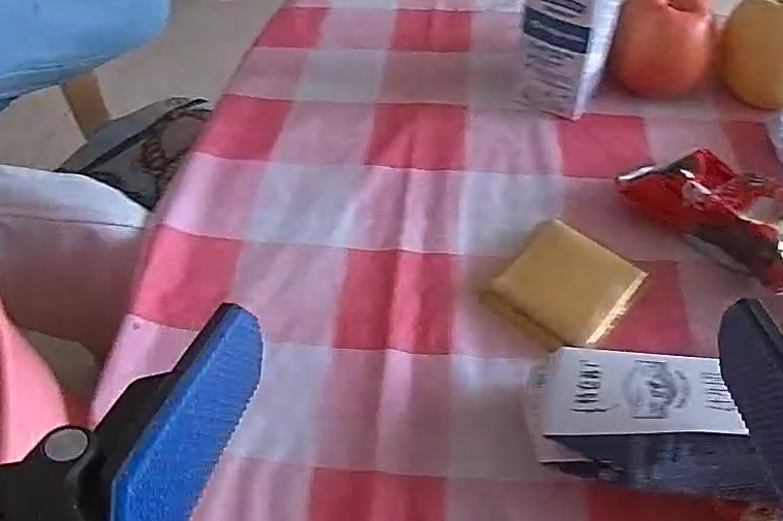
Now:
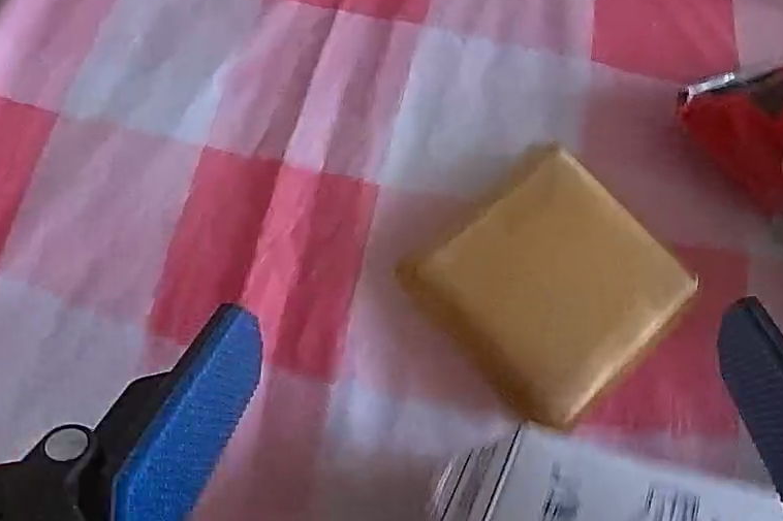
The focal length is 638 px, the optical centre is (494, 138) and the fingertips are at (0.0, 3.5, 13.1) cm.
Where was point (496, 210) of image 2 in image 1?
[525, 255]
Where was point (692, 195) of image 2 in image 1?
[636, 233]
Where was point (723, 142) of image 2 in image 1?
[647, 201]
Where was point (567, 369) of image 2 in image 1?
[581, 323]
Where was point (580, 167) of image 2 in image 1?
[569, 228]
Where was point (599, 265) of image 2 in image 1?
[588, 270]
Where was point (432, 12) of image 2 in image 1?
[467, 164]
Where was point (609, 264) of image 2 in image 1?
[594, 271]
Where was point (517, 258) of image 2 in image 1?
[542, 274]
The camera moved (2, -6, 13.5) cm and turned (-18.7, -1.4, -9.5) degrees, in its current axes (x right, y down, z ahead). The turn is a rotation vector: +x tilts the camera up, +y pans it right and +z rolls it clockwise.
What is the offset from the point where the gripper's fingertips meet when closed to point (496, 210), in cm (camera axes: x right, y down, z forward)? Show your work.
Same point in image 1: (525, 255)
Lens distortion: small
Corrected for the turn = (525, 255) rotated by (18.7, 1.4, 9.5) degrees = (538, 51)
Shift in y = 51 - 210 = -159 px
Pixels from centre = 51 - 138 = -87 px
Depth = (focal length * move down - pixels from centre * move ahead) / shift = (638 * (-6) - (-87) * 13.5) / (-159) = (-3828 - (-1174.5)) / (-159) = -2653.5 / (-159) = 16.7 cm
Right of the camera = (x - centre x) * depth / focal length = (496 - 494) * 16.7 / 638 = 0.1 cm
Down from the camera = (y - centre y) * depth / focal length = (210 - 138) * 16.7 / 638 = 1.9 cm
From the fingertips = (right, down, depth) - fingertips = (0.1, 1.9, 16.7) - (0.0, 3.5, 13.1) = (0.1, -1.6, 3.6) cm
Between the fingers? no
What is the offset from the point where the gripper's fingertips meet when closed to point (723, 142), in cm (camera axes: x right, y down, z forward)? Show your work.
Same point in image 1: (647, 201)
Lens distortion: small
Corrected for the turn = (647, 201) rotated by (18.7, 1.4, 9.5) degrees = (671, 17)
Shift in y = 17 - 142 = -125 px
Pixels from centre = 17 - 138 = -121 px
Depth = (focal length * move down - pixels from centre * move ahead) / shift = (638 * (-6) - (-121) * 13.5) / (-125) = (-3828 - (-1633.5)) / (-125) = -2194.5 / (-125) = 17.6 cm
Right of the camera ~ 6.6 cm
Down from the camera ~ 0.1 cm
From the fingertips = (right, down, depth) - fingertips = (6.6, 0.1, 17.6) - (0.0, 3.5, 13.1) = (6.6, -3.4, 4.5) cm
Between the fingers? no
